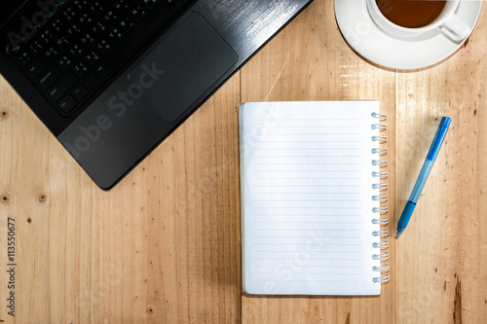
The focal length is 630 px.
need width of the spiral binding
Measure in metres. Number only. 0.015
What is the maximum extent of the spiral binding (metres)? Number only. 0.185
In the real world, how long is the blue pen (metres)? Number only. 0.142
